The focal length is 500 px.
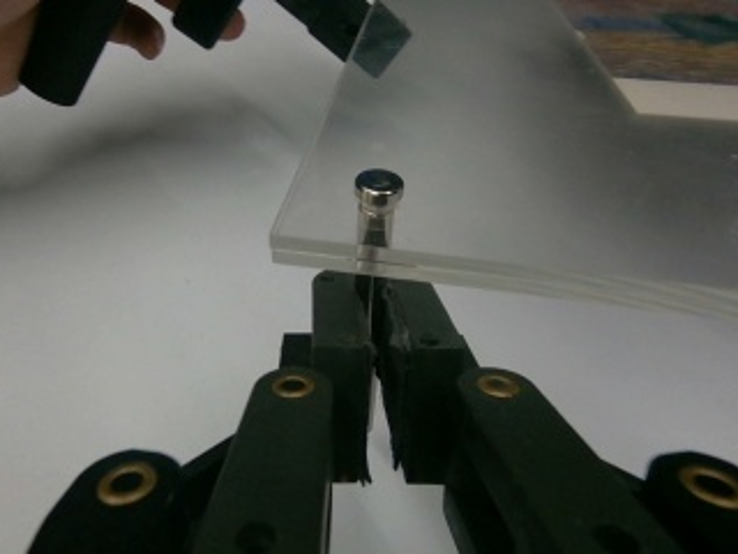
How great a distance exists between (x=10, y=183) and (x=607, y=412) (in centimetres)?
25.3

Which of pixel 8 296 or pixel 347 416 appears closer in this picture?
pixel 347 416

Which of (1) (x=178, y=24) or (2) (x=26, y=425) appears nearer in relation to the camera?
(2) (x=26, y=425)

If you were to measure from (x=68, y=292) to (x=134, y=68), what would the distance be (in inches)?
6.56

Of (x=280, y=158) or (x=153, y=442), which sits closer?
(x=153, y=442)

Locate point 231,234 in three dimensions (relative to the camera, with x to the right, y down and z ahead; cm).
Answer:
(-5.3, -1.6, 19.0)

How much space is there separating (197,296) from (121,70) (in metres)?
0.184

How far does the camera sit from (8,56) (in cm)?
17.7

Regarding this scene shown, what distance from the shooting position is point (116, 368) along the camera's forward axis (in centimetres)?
15.3

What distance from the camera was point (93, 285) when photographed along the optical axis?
174 millimetres

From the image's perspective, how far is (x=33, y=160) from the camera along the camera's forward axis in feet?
0.736

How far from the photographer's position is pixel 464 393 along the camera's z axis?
7.1 centimetres

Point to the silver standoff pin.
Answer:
(379, 190)

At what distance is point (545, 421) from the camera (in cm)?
6.6

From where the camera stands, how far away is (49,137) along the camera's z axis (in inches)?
9.29

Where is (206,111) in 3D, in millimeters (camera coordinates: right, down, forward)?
(-82, -83, 246)

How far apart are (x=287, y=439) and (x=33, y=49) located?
0.654ft

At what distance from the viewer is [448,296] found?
17.1cm
